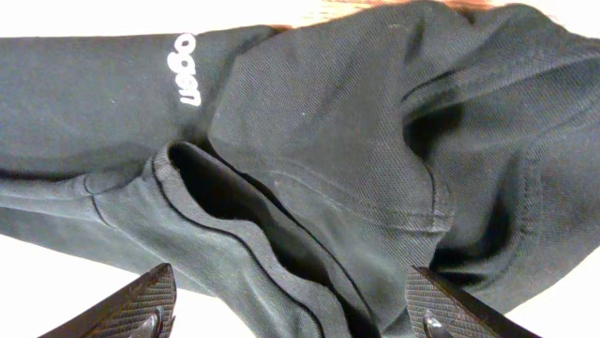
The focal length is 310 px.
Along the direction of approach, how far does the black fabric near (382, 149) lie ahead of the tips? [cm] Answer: Around 5.8 cm
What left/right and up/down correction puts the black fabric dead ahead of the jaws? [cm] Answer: 3.8 cm to the right, 2.1 cm up
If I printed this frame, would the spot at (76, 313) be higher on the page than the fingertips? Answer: No
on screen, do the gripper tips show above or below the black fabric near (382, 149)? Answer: Below
